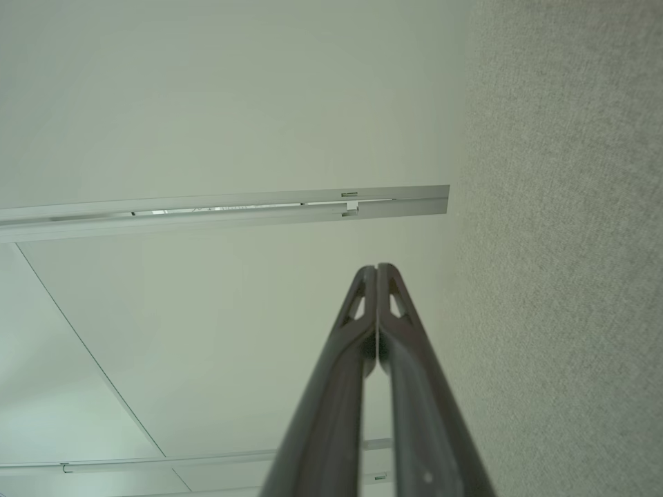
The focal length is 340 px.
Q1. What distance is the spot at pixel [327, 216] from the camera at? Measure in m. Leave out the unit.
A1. 0.778

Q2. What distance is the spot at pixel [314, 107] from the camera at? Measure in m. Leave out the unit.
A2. 0.652

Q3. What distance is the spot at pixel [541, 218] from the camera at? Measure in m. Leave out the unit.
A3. 0.200

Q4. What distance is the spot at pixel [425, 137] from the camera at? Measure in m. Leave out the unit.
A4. 0.670

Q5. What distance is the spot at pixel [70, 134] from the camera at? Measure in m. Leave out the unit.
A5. 0.722

